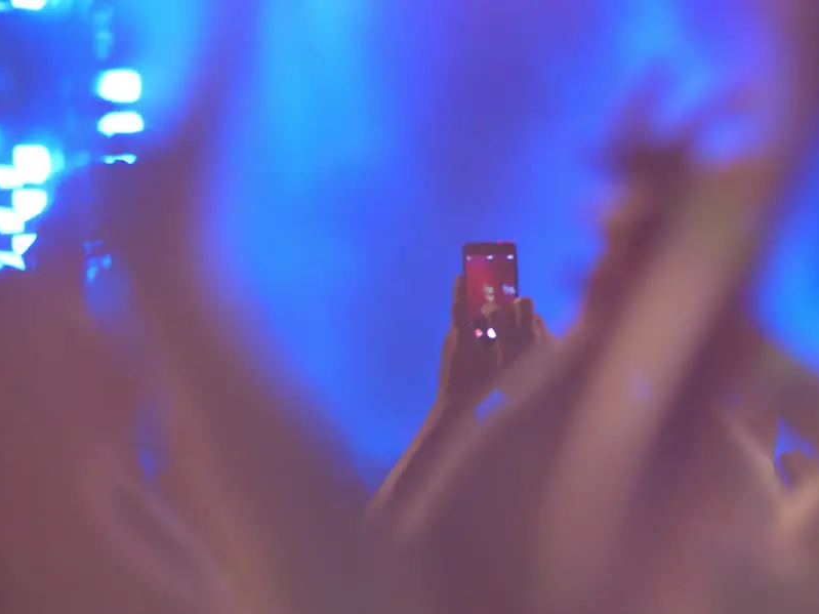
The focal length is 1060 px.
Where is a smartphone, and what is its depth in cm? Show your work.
Position in the image: (489, 281)
Endpoints: (481, 339), (494, 242)
Size in pixels = √((494 - 481)² + (339 - 242)²) = 98 px
Physical size ≈ 12.5 cm
Distance from the camera = focal length · physical size / size in pixels = 1060 · 12.5 / 98 = 135.2 cm
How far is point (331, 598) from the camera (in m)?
1.379
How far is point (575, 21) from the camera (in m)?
1.359
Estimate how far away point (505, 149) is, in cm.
135.9
